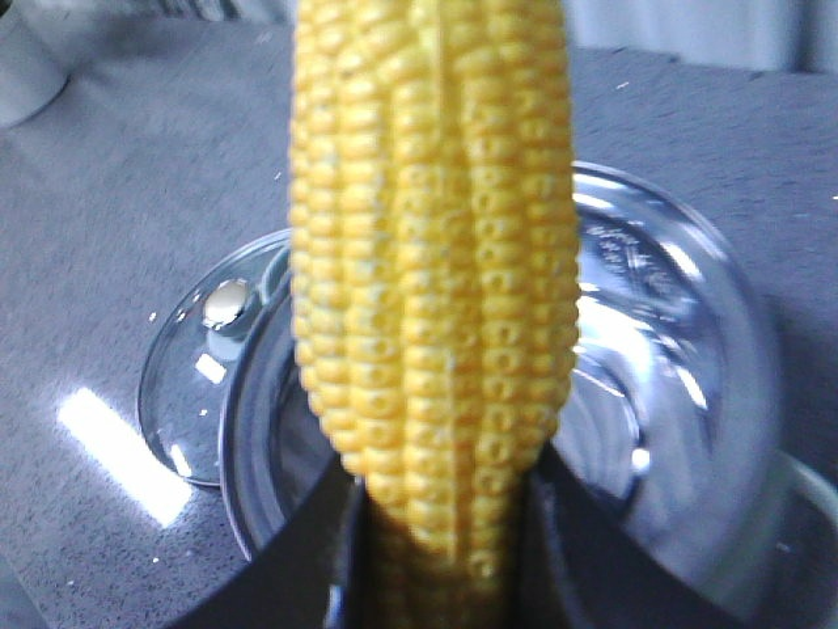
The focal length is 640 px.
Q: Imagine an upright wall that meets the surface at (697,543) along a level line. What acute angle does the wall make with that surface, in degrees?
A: 73
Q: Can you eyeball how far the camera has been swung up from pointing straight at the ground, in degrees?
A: 42
